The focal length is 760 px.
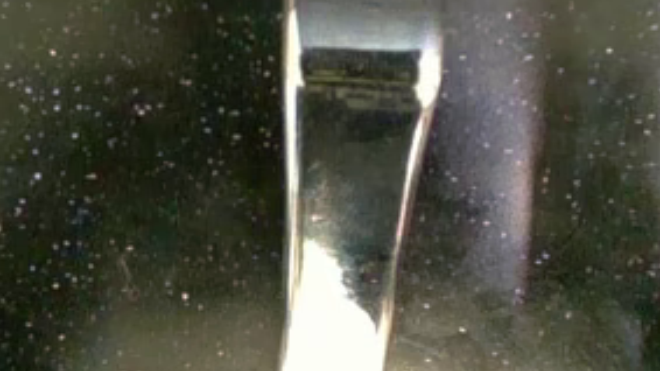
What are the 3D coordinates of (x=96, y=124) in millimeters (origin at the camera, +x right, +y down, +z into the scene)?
(-27, -7, 86)

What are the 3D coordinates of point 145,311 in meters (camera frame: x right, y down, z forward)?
(-0.023, 0.016, 0.095)

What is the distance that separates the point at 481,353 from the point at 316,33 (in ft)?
0.156

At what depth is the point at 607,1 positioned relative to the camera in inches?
3.26

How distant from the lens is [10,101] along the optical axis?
8.4 centimetres

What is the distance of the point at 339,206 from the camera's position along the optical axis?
84 millimetres

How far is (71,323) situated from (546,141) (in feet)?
0.204

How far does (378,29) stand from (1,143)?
0.045 meters

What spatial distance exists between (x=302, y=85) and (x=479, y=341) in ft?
0.137

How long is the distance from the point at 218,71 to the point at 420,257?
0.033 meters

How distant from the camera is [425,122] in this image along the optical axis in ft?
0.270

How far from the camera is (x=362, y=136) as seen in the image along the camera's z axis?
0.081 metres

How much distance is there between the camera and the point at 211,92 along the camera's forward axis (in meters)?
0.084

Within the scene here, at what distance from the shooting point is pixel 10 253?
0.300 ft

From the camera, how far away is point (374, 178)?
8.3 centimetres

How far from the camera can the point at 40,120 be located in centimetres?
8.5

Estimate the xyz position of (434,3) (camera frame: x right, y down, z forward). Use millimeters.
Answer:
(11, -19, 78)
